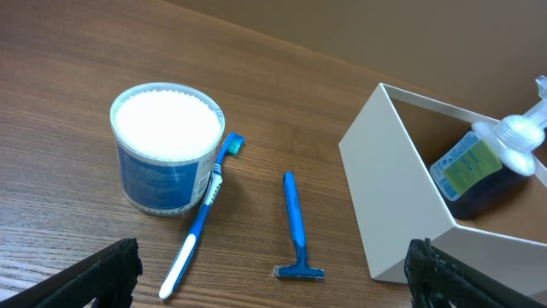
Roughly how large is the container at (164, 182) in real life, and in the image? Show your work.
True size ≈ 10.8 cm
Opposite edges: (167, 83), (167, 215)
Apparent size = 215 − 83 = 132 px
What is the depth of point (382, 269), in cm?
25.0
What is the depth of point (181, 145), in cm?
19.4
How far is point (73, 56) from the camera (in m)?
0.333
